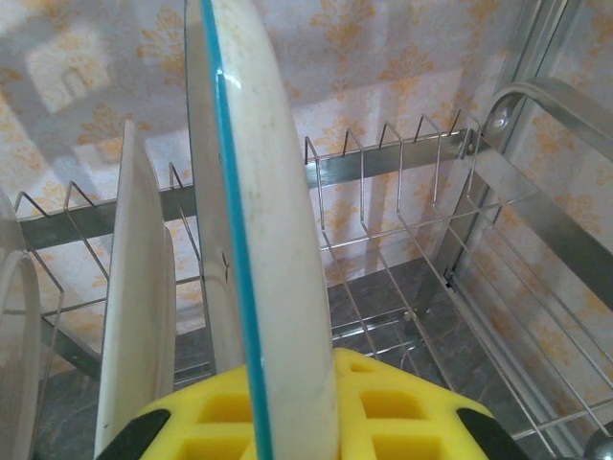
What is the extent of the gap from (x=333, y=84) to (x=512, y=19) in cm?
19.3

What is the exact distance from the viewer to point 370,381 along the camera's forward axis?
0.07 m

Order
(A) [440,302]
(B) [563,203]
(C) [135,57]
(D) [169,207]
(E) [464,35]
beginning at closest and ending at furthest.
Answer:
1. (D) [169,207]
2. (C) [135,57]
3. (E) [464,35]
4. (B) [563,203]
5. (A) [440,302]

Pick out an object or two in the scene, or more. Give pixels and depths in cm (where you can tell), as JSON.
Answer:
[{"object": "teal-rimmed plate", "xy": [277, 240], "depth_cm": 5.1}, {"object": "slot wires", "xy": [403, 163]}, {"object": "white plate", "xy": [143, 306], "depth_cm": 9.5}]

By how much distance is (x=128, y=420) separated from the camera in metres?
0.08

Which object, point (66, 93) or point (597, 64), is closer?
point (66, 93)

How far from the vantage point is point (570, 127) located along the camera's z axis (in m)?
0.21

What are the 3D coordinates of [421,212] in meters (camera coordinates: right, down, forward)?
(0.166, -0.022, 0.557)

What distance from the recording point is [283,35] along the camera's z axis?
313 mm

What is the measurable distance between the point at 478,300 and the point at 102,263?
1.851ft

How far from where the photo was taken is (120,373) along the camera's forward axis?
0.253ft

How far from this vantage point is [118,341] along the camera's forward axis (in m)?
0.08

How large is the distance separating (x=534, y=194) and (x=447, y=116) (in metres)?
0.22

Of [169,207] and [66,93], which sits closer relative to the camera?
[169,207]

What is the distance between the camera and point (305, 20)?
310 mm

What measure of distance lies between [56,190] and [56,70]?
0.12m

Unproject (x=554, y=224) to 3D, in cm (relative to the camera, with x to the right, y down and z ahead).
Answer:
(15.5, -0.1, 23.6)

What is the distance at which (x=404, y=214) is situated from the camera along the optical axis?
21.57 inches
